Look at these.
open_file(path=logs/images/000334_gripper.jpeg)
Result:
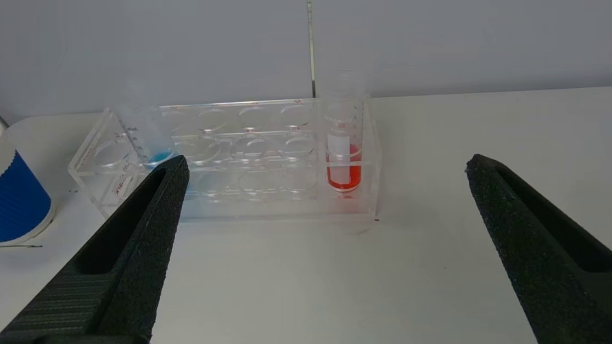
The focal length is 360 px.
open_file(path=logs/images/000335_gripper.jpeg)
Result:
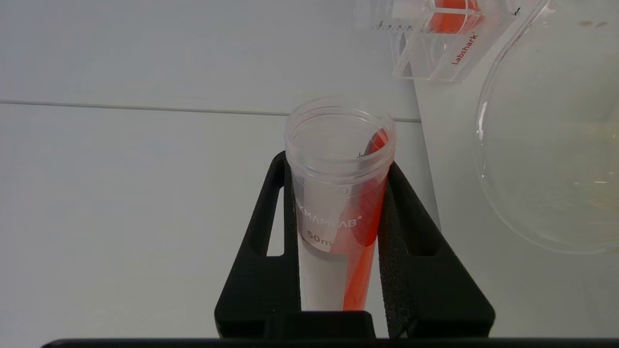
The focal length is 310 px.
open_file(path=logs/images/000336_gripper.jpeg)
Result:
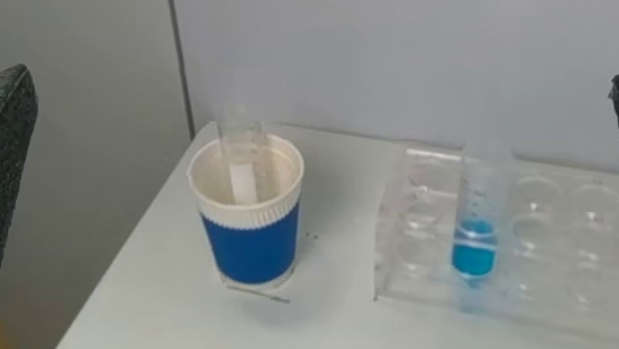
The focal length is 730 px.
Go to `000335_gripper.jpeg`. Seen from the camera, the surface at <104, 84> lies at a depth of 40.1 centimetres.
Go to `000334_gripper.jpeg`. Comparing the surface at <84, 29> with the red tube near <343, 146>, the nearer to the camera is the red tube near <343, 146>.
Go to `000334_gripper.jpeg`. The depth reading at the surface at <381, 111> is 43.2 centimetres.
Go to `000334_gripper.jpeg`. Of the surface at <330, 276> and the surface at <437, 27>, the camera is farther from the surface at <437, 27>.
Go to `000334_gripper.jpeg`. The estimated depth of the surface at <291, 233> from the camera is 33.5 centimetres.
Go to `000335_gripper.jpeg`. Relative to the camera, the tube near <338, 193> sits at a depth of 10.0 centimetres.
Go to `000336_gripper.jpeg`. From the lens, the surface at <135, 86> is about 73.5 centimetres away.
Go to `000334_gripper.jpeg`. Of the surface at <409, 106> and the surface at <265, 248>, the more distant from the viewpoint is the surface at <409, 106>.
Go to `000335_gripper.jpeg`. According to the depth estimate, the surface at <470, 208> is 30.9 centimetres from the camera.
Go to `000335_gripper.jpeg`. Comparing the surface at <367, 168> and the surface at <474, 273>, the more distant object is the surface at <474, 273>.
